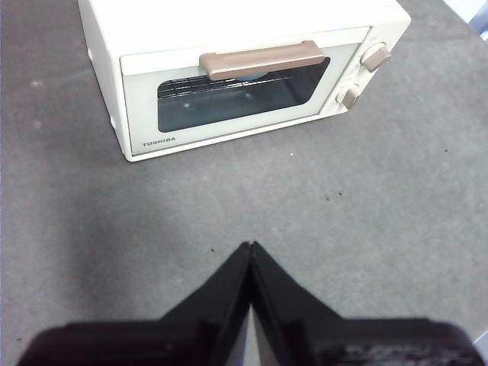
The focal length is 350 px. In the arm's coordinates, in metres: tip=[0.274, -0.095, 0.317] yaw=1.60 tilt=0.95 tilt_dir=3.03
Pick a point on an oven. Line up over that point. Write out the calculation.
Oven: pixel (229, 72)
Going straight down, the gripper lands at: (196, 364)
Error right in the image ≈ 0.000 m
Error up in the image ≈ 0.230 m
Image right, in the arm's axes = (cos(yaw), sin(yaw)) = (cos(1.60), sin(1.60)) = (-0.029, 1.000)
Image up, in the arm's axes = (-sin(yaw), cos(yaw)) = (-1.000, -0.029)
Move = error right × image right + error up × image up = 0.000 × (-0.029, 1.000) + 0.230 × (-1.000, -0.029) = (-0.230, -0.007) m
Goal = tip + move = (0.274, -0.095) + (-0.230, -0.007) = (0.044, -0.102) m
Distance to move = √((-0.230)² + (-0.007)²) = 0.230 m
Already lined up (within 0.02 m)? 0.230 ≥ 0.02, so no
